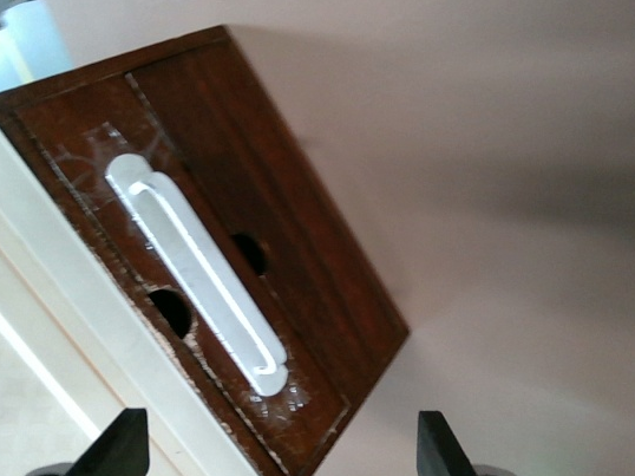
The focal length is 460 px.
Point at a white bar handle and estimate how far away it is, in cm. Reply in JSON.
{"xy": [198, 271], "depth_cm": 33.0}
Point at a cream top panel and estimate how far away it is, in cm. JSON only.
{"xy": [15, 347], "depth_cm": 26.1}
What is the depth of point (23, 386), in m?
0.261
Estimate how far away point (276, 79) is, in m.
0.407
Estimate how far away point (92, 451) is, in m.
0.118
